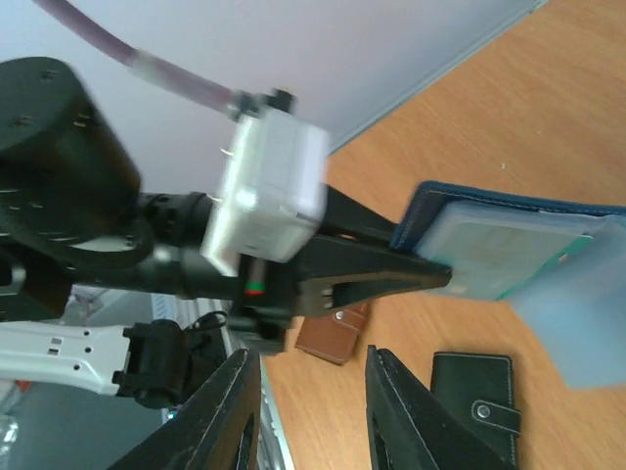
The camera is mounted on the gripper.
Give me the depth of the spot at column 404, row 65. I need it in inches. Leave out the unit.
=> 25
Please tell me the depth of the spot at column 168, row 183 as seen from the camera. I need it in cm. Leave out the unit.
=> 64
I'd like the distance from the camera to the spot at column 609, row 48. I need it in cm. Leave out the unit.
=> 48
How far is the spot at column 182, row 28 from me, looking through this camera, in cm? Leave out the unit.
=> 49
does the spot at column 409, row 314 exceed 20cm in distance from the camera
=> Yes.
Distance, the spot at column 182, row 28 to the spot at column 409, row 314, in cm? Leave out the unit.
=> 45
